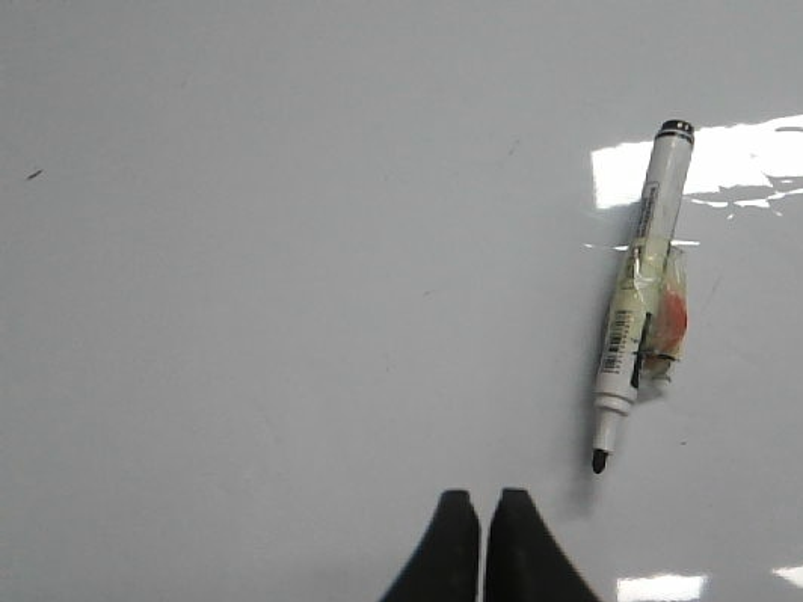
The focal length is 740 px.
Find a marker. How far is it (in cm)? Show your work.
Position in the image: (636, 301)
Edge pixels: (594, 469), (679, 121)
Size in pixels = √((679 − 594)² + (469 − 121)²) = 358 px
True size ≈ 13.9 cm
Depth = focal length × true size / size in pixels = 740 × 13.9 / 358 = 28.7 cm
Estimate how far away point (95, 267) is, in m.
0.315
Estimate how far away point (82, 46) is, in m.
0.354
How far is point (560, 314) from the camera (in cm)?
29.3
